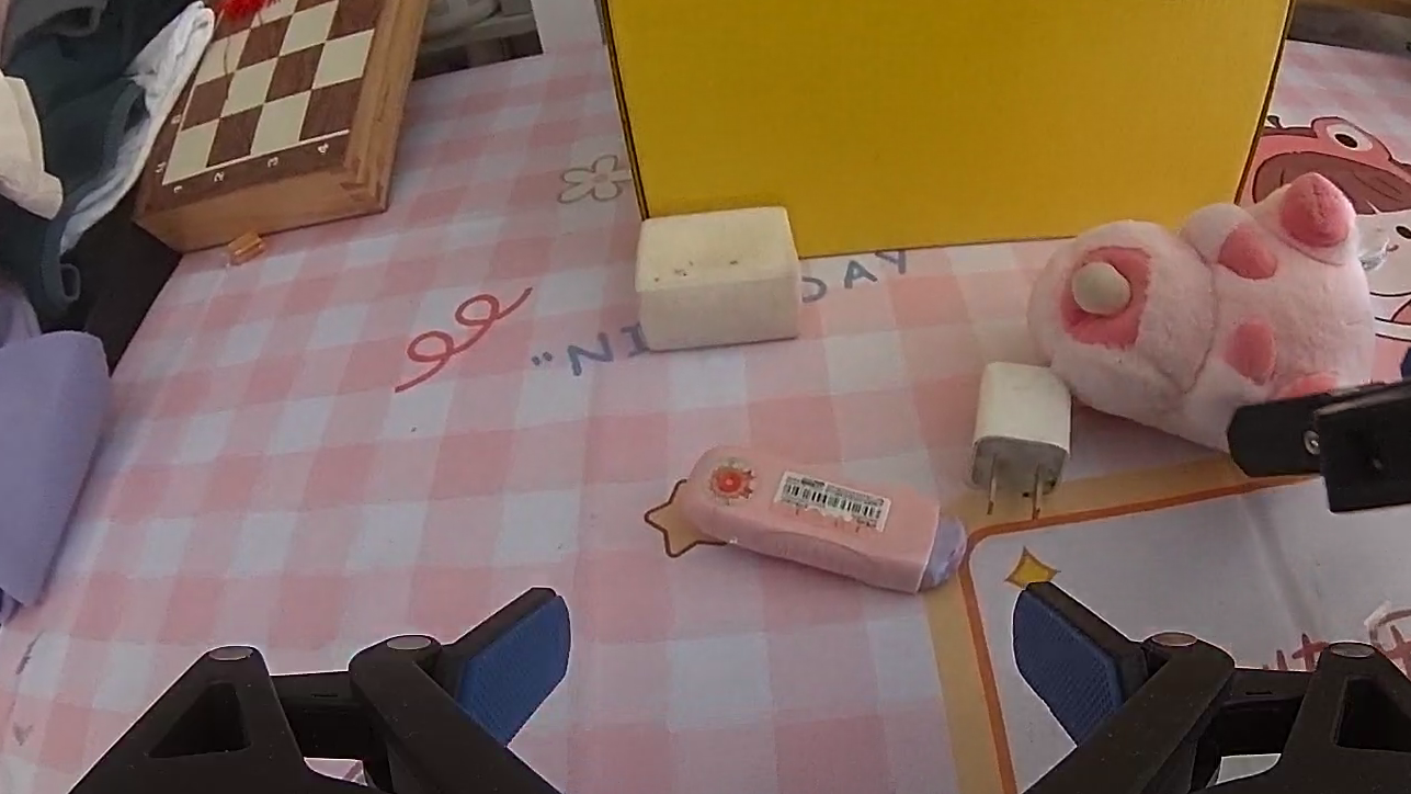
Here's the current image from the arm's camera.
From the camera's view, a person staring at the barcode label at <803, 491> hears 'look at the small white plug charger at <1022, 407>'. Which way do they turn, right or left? Right.
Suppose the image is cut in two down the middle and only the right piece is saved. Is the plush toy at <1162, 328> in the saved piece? Yes.
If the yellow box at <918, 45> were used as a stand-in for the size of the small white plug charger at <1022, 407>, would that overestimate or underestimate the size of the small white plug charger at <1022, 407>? Overestimate.
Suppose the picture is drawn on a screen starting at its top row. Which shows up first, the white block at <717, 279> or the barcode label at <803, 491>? The white block.
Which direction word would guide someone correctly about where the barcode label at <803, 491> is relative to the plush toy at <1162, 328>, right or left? Left.
